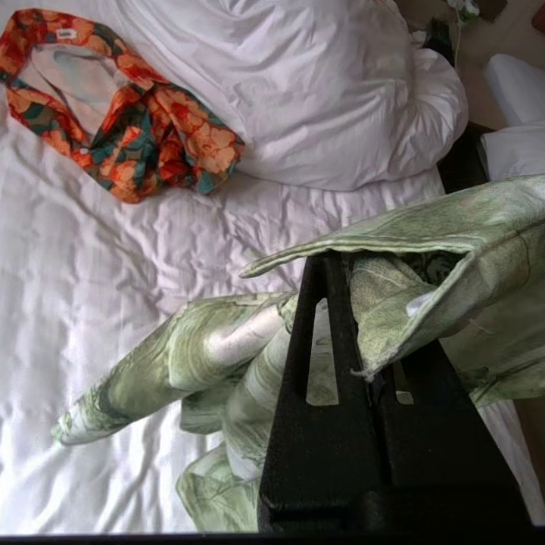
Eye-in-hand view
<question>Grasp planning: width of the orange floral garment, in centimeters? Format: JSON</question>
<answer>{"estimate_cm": 21.7}</answer>
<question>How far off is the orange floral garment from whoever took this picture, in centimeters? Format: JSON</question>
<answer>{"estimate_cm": 79.1}</answer>
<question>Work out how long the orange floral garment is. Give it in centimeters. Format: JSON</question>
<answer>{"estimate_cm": 44.8}</answer>
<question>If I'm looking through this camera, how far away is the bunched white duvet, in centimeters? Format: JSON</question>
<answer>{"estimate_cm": 90.5}</answer>
